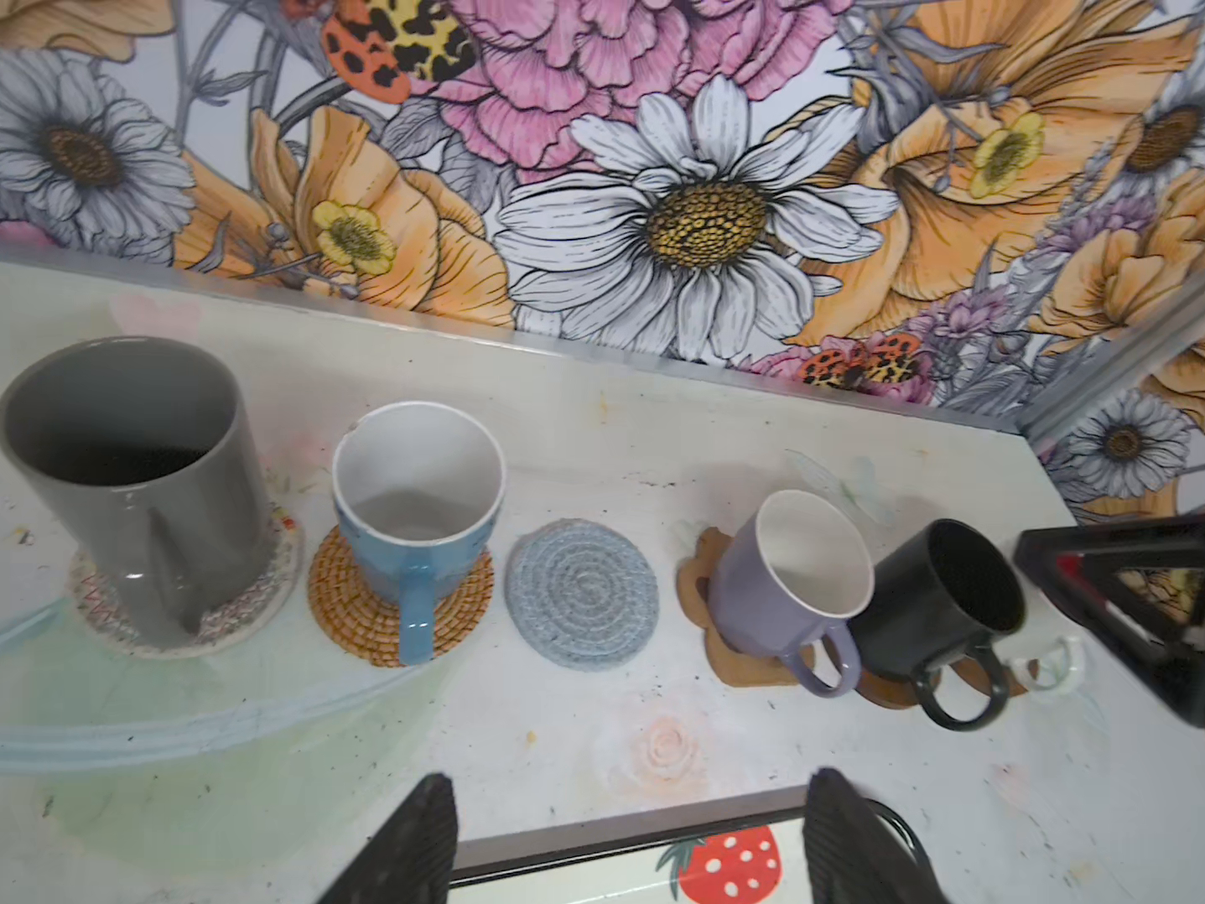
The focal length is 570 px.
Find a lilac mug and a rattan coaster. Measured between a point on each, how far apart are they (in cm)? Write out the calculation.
Lilac mug: pixel (824, 563), depth: about 40.8 cm
Rattan coaster: pixel (355, 616), depth: about 33.6 cm
Difference in the image plane: about 30.3 cm
Depth difference = 40.8 - 33.6 = 7.2 cm
Straight-line distance = sqrt(difference in the image plane^2 + depth difference^2) = sqrt(30.3^2 + 7.2^2) = 31.1 cm
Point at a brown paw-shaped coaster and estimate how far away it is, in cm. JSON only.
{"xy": [746, 672], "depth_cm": 40.5}
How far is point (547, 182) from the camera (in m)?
0.442
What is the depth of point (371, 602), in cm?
34.4
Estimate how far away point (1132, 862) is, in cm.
43.5
